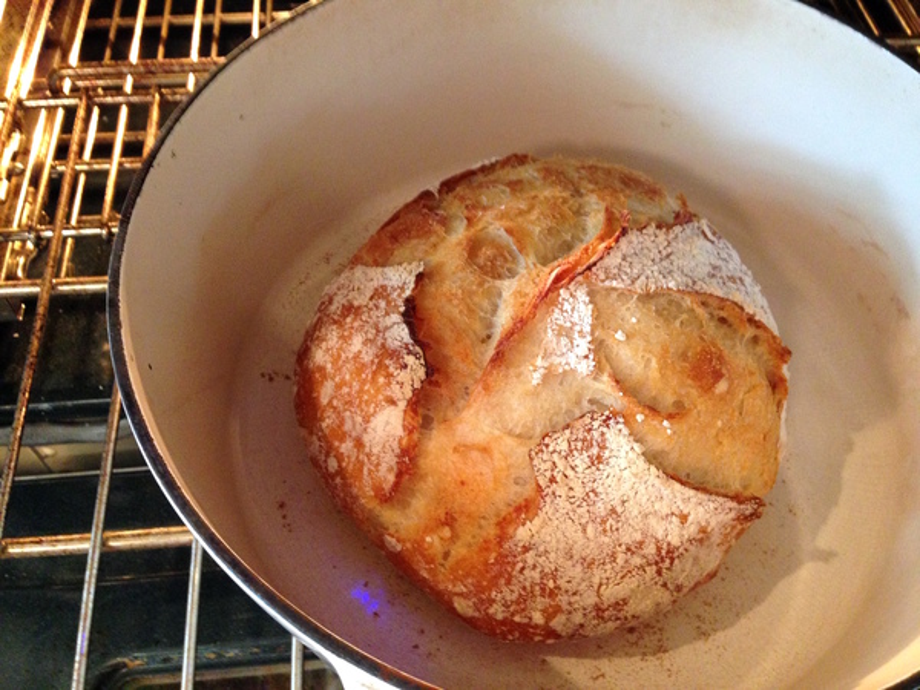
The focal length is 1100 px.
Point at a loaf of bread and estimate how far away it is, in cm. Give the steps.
Position in the image: (548, 394)
Edges: (354, 261), (741, 532)
Apparent size = √((741 − 354)² + (532 − 261)²) = 472 px
True size ≈ 18.5 cm
Distance = focal length × true size / apparent size = 1100 × 18.5 / 472 = 43.1 cm
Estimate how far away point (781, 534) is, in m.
0.473
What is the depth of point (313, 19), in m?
0.465
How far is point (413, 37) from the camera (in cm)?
49.1
